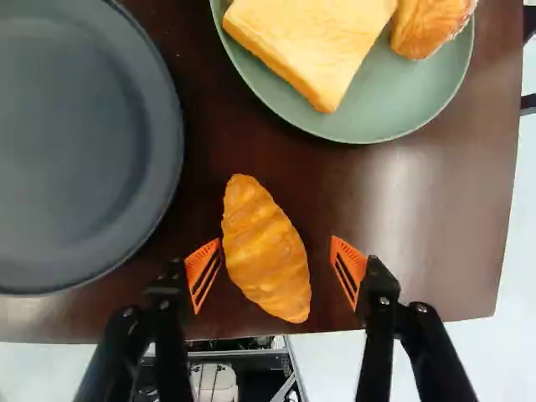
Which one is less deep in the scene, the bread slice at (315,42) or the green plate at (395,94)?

The bread slice.

